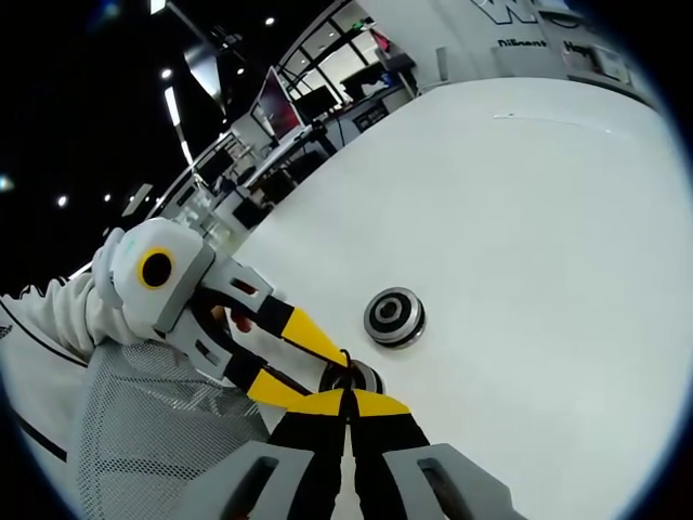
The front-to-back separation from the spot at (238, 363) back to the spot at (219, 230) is 342 centimetres.
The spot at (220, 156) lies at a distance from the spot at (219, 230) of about 142 centimetres.
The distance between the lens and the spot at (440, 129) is 36 centimetres.
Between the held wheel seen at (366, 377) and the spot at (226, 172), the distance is 363 centimetres.
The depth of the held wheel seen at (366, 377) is 13 centimetres.
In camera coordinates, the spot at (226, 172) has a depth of 282 centimetres.
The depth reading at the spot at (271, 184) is 285 centimetres.
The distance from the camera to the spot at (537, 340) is 10 centimetres.
